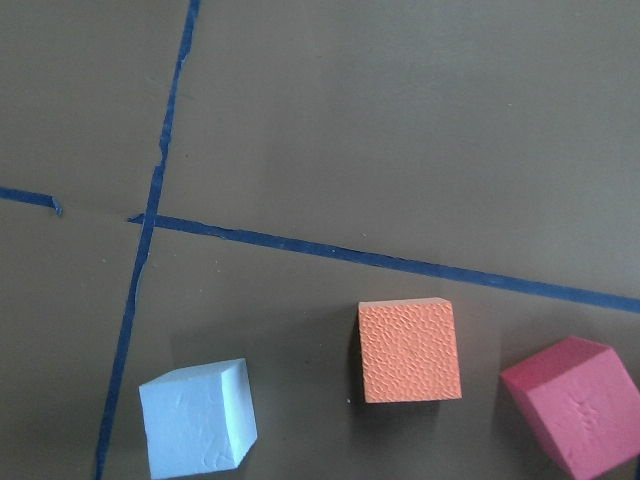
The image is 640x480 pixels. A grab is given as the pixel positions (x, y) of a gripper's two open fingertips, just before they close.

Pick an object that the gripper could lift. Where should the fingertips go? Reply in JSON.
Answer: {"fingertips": [[347, 347], [465, 343]]}

